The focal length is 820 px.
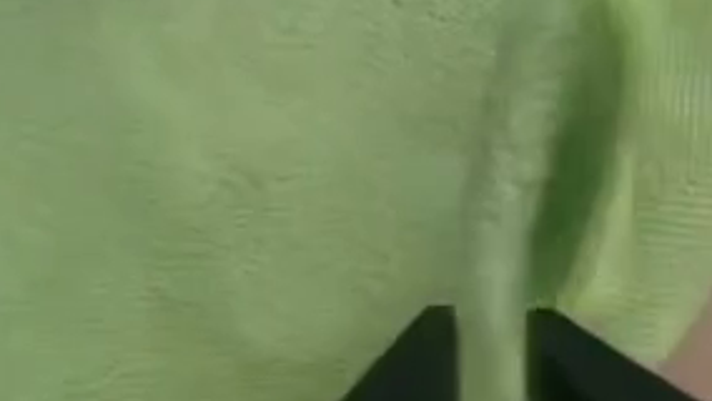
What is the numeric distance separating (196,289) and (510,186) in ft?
0.25

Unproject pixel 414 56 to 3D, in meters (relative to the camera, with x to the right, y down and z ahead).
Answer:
(0.014, -0.033, 0.186)

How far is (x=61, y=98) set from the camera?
0.21 m

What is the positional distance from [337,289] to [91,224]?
6.5 centimetres

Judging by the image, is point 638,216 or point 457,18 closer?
point 638,216

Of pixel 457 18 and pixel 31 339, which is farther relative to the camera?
pixel 31 339

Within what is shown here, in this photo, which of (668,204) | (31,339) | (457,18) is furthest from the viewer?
(31,339)

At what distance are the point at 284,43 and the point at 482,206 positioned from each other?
0.06m

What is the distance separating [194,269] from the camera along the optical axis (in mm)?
194

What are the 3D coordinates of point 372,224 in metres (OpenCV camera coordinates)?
(0.004, 0.005, 0.181)

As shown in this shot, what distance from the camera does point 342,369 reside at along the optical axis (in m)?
0.18

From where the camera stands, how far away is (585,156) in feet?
0.55

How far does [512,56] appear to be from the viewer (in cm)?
17.6

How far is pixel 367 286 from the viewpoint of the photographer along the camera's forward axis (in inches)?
7.07

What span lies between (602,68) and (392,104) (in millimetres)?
47

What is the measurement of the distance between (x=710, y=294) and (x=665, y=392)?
90 millimetres

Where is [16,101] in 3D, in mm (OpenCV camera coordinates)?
(-86, -25, 217)

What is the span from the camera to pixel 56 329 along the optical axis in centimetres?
20.2

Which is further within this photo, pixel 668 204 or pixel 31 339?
pixel 31 339

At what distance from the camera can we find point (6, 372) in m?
0.20

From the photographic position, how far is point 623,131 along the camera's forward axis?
16.3cm

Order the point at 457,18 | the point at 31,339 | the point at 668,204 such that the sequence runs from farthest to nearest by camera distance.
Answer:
1. the point at 31,339
2. the point at 457,18
3. the point at 668,204
